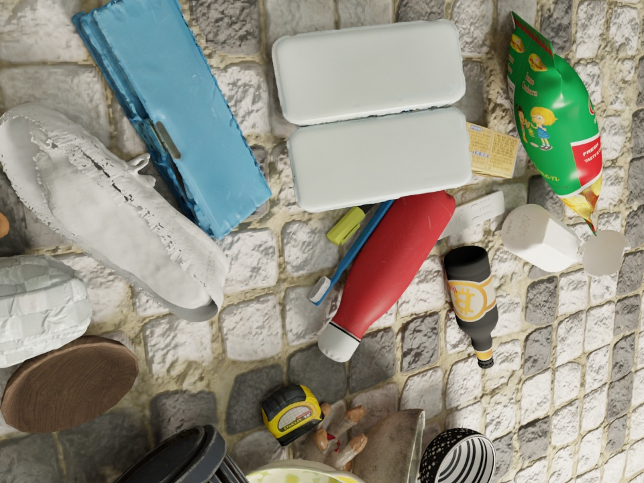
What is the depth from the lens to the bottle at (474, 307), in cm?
85.4
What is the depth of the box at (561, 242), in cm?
86.2
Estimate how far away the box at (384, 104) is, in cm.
66.2
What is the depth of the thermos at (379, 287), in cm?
73.5
